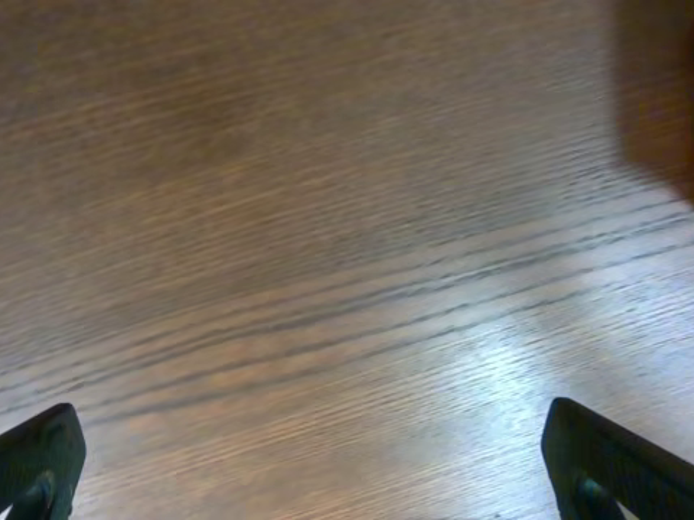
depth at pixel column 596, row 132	0.173 m
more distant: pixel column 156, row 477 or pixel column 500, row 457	pixel column 500, row 457
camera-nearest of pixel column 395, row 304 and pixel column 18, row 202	pixel column 18, row 202
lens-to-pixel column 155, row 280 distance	0.153 m
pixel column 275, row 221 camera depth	0.156 m
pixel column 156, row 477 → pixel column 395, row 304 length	0.114 m
